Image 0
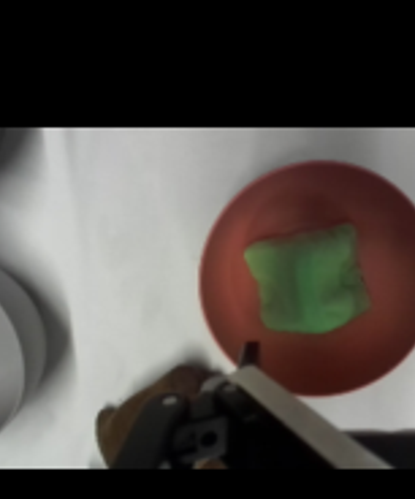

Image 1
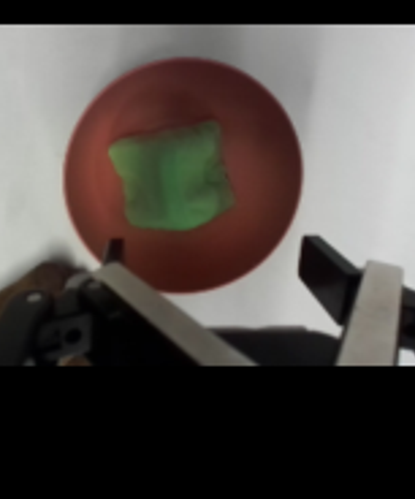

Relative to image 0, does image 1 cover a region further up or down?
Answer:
Down
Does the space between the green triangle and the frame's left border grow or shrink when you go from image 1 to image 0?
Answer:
Grow
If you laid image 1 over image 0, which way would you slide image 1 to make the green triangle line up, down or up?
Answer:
Down
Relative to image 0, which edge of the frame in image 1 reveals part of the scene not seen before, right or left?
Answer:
Right
